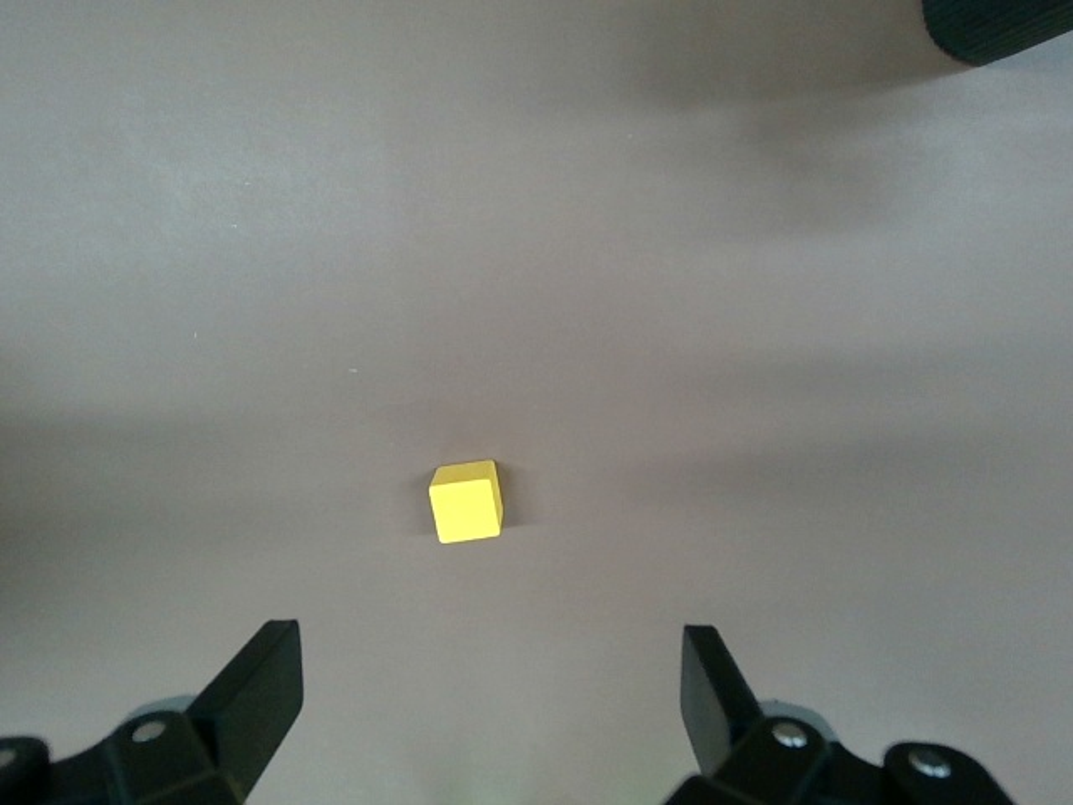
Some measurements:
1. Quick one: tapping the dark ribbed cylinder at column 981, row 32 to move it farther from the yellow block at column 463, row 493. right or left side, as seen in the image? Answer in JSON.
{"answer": "left"}
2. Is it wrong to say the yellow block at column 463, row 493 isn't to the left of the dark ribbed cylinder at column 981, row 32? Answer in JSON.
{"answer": "yes"}
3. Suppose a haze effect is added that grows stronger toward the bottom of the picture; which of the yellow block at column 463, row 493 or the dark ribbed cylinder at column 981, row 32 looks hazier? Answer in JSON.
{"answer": "the yellow block"}
